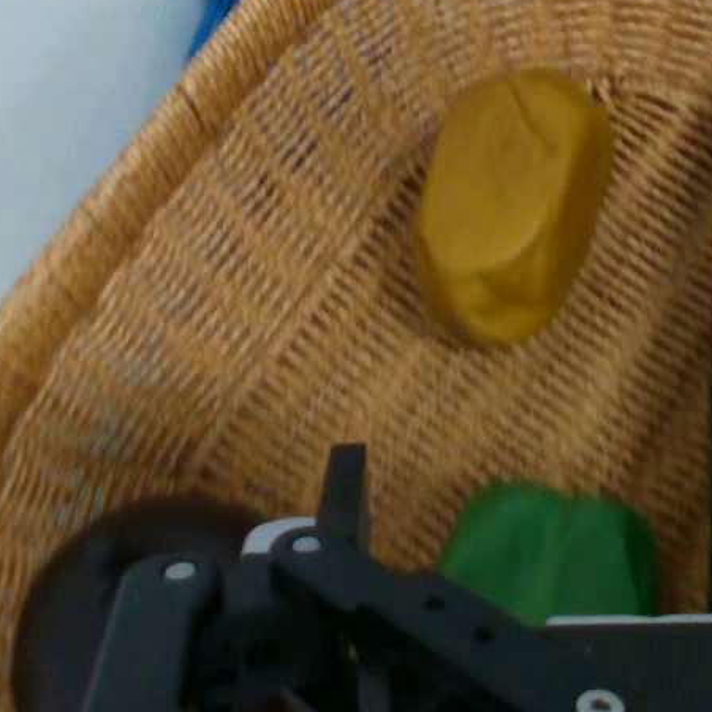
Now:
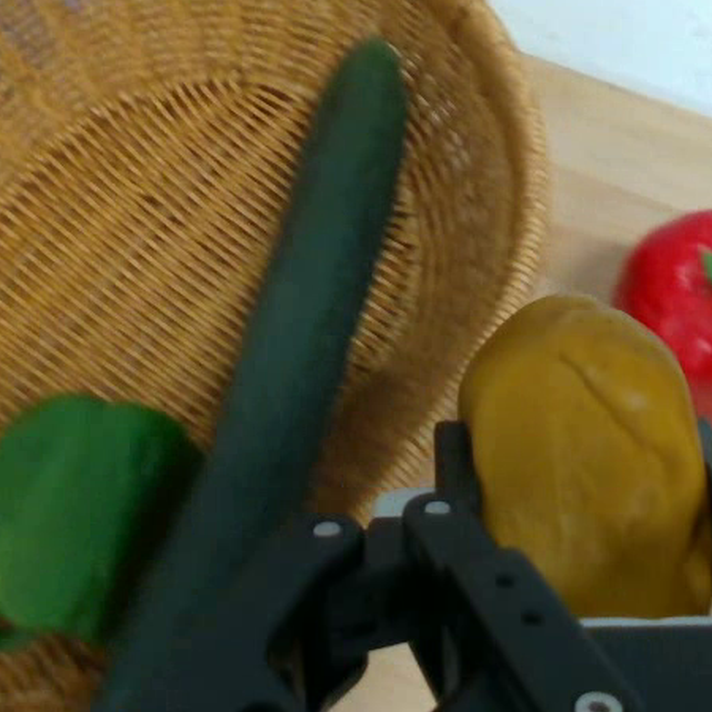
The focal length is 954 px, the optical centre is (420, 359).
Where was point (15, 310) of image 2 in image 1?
[380, 368]
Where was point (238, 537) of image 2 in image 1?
out of view
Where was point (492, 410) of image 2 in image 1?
out of view
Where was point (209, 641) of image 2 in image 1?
on the gripper
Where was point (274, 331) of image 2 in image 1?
out of view
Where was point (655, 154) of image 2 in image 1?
out of view
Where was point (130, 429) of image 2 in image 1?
[616, 524]
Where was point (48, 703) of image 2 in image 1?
out of view
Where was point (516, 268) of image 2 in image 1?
out of view
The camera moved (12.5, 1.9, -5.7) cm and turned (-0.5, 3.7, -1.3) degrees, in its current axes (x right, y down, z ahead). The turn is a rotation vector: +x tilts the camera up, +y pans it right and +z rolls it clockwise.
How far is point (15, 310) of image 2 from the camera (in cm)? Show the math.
In image 1: (380, 368)
Lens distortion: small
Without the rotation = (380, 368) rotated by (0.5, -3.7, 1.3) degrees = (318, 358)
Disparity in x = 318 − 15 = 303 px
Pixels from centre = 318 − 420 = -102 px
Depth = (focal length × move right − pixels from centre × move ahead) ÷ disparity = (954 × 12.5 − (-102) × (-5.7)) ÷ 303 = (11925 − 581.4) ÷ 303 = 11343.6 ÷ 303 = 37.4 cm
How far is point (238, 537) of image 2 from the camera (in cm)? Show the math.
In image 1: out of view, so can't triangulate
Depth ≈ 27.4 cm
